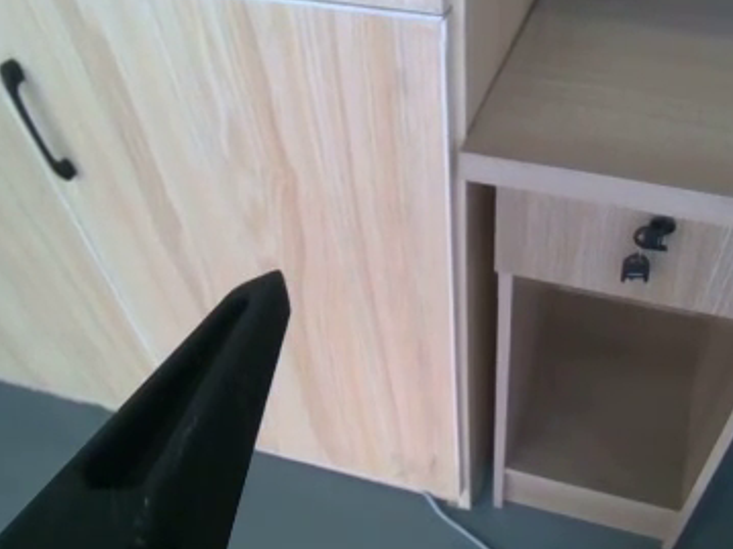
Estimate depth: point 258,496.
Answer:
102.8 centimetres
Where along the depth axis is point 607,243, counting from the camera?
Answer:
54.2 centimetres
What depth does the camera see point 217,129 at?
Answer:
59.9 centimetres
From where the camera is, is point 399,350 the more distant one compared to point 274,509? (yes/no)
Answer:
no
